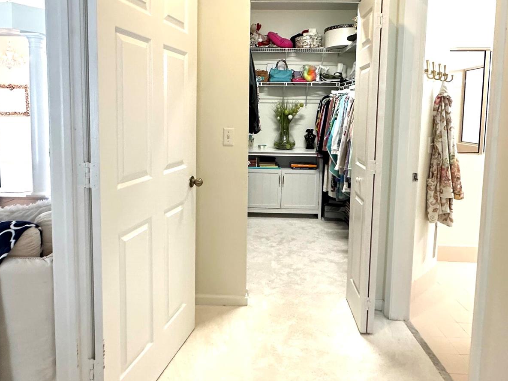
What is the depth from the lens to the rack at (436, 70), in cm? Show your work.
Edges: (423, 69), (453, 78)
Real size across the view ~ 21.0 cm
Size in the image = sqrt((453 - 423)**2 + (78 - 69)**2) = 31 px
Focal length ~ 350 px
Depth = focal length * real size / size in the image = 350 * 21.0 / 31 = 237.1 cm
